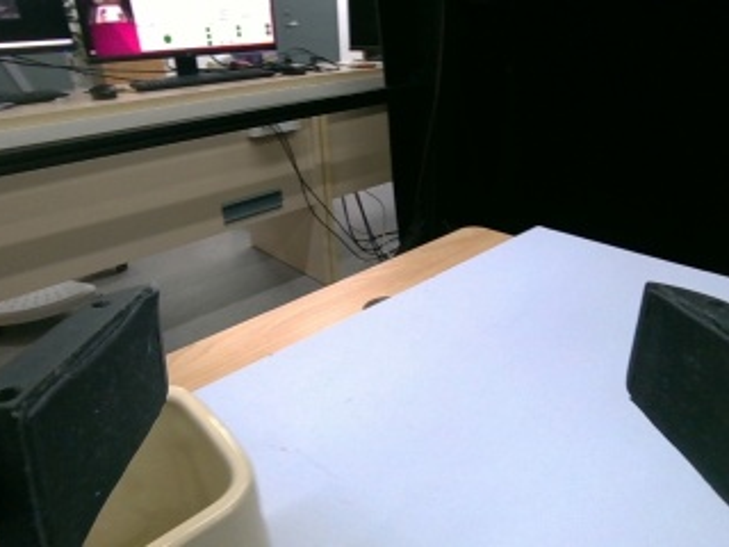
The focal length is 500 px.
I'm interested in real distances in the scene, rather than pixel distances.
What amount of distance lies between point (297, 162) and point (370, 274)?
43.40 inches

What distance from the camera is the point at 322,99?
1.225 meters

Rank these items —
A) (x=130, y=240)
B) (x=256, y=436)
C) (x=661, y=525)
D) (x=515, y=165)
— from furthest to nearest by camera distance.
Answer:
(x=515, y=165) → (x=130, y=240) → (x=256, y=436) → (x=661, y=525)

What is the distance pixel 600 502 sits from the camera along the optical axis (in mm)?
275

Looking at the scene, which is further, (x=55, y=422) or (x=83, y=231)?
(x=83, y=231)

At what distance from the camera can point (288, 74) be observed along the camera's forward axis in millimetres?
1598

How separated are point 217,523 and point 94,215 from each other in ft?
4.263

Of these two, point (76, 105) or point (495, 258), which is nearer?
point (495, 258)

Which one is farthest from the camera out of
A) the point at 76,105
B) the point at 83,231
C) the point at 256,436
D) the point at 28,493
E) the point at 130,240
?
the point at 130,240

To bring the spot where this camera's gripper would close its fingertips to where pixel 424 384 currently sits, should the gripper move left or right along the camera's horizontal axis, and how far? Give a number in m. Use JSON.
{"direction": "right", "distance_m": 0.040}

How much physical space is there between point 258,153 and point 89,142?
63.3 centimetres

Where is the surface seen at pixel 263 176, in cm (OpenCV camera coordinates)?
(-31.9, -30.4, 153.8)

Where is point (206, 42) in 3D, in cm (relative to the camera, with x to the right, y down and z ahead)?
(-51.9, -75.8, 159.2)

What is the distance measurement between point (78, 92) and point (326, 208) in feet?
2.722

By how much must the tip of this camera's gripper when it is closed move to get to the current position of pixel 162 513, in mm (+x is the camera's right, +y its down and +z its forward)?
(-99, 105, 113)

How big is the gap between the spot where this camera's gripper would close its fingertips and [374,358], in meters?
0.293

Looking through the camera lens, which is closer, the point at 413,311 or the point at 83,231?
the point at 413,311

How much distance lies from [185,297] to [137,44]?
85.4 cm

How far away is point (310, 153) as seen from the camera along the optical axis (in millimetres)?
1621

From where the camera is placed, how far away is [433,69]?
4.526ft

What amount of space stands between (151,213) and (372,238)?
2.903 feet

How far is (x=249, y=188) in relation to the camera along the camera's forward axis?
1520 millimetres

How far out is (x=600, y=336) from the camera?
0.415 meters

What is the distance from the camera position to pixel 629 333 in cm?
41.7

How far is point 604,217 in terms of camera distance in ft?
4.122

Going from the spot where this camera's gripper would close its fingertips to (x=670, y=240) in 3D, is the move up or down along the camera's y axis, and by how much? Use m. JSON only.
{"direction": "up", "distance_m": 0.082}

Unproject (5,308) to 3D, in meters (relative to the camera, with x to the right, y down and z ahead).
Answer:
(-1.158, 0.114, 1.534)
